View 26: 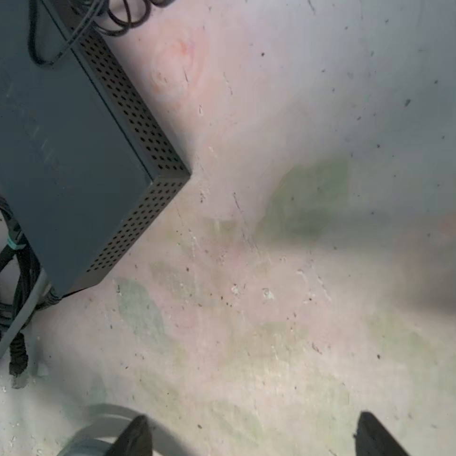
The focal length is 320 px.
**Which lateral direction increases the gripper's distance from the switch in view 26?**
right

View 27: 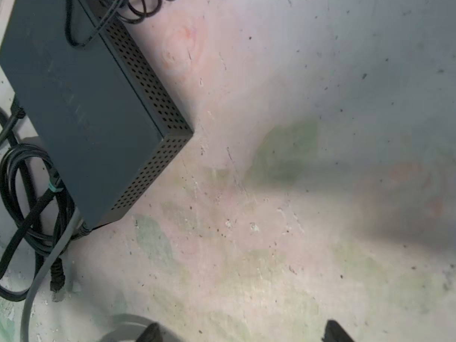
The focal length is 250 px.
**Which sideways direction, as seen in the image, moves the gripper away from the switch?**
right

